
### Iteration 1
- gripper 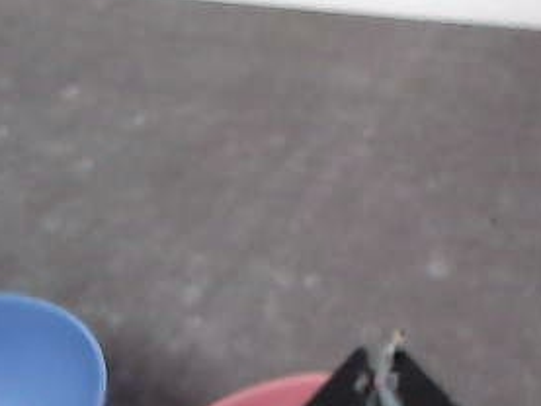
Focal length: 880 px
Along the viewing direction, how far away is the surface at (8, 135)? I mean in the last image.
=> 697mm
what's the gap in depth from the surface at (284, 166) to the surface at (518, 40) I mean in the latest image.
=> 122mm

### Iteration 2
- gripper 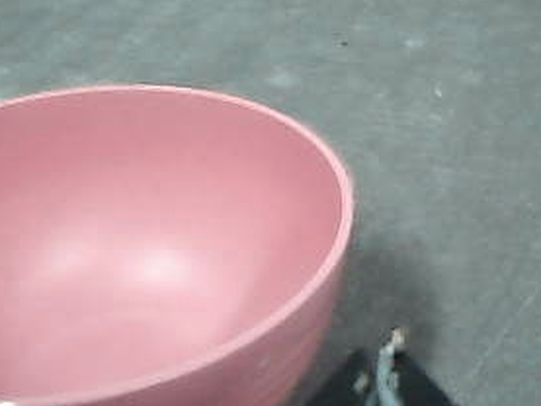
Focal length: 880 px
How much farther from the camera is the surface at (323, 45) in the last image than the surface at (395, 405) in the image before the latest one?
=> 404mm
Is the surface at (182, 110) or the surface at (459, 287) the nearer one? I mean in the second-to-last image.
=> the surface at (459, 287)
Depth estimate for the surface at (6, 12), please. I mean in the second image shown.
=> 564mm
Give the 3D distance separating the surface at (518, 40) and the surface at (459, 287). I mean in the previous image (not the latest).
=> 327mm
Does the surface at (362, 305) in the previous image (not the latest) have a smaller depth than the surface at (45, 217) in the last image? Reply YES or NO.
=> NO
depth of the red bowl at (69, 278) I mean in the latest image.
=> 316mm
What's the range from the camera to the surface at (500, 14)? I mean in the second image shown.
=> 538mm
